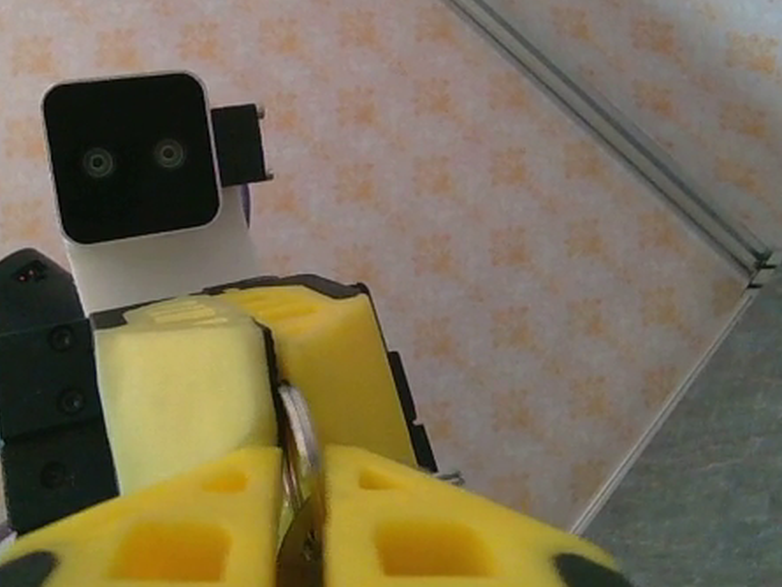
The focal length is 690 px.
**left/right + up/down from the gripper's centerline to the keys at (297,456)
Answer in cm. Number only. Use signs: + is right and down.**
(-0.1, -0.4)

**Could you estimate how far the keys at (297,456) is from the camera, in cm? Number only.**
9.1

